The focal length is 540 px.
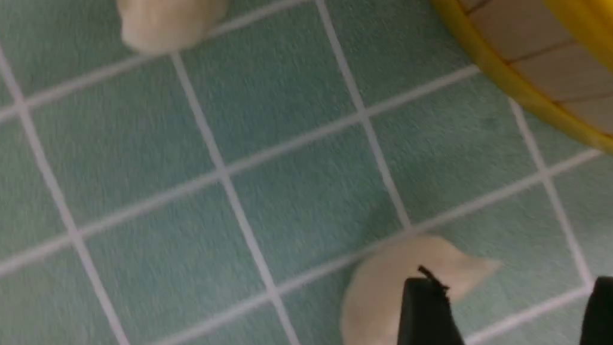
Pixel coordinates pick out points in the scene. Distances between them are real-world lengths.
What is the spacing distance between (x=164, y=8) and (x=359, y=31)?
64 millimetres

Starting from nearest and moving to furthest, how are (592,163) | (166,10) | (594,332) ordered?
(594,332)
(166,10)
(592,163)

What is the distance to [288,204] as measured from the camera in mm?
180

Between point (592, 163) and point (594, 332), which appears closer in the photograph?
point (594, 332)

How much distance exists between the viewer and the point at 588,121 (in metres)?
0.171

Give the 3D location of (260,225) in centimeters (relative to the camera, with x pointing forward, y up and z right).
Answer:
(17.9, -1.8, -1.5)

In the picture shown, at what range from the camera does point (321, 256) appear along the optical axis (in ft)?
0.593

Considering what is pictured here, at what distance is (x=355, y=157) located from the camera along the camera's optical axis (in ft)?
0.598

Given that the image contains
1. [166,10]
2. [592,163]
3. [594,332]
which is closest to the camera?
[594,332]

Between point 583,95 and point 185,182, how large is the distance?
0.124m

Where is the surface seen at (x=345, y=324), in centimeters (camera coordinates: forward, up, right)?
(18.1, -5.1, 1.3)

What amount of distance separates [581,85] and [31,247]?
0.573ft

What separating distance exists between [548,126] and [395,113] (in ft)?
0.175

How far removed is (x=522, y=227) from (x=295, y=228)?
0.078 metres

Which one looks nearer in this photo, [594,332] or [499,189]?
[594,332]

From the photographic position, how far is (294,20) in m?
0.182

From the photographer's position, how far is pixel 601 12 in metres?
0.120

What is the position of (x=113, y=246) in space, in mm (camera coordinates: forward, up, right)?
(175, -24, -63)

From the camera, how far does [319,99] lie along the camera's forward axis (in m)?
0.182

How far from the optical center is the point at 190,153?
0.178 meters

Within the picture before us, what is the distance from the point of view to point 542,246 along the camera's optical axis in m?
0.187

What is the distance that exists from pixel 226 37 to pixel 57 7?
0.054 metres
